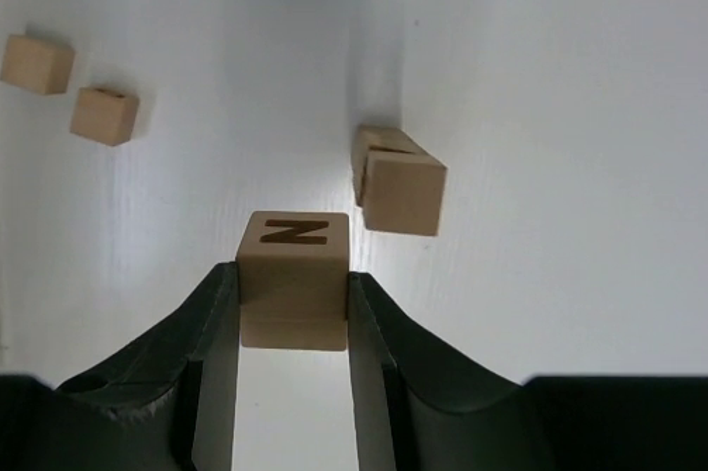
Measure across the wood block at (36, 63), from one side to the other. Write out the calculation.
Real size ≈ 3.1 cm
Edges: (31, 90), (42, 41)
Apparent size = √((42 - 31)² + (90 - 41)²) = 50 px
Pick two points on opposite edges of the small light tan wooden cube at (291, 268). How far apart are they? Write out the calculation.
Real size ≈ 3.9 cm
Edges: (290, 348), (293, 213)
Apparent size = √((293 - 290)² + (348 - 213)²) = 135 px
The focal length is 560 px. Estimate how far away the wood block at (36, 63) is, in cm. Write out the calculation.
Distance from the camera = focal length × real size / apparent size = 560 × 3.1 / 50 = 34.7 cm
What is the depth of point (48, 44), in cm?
34.3
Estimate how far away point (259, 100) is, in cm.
36.4
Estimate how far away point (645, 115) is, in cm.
35.5
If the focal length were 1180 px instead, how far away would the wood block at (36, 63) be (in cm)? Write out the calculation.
Distance from the camera = focal length × real size / apparent size = 1180 × 3.1 / 50 = 73.2 cm
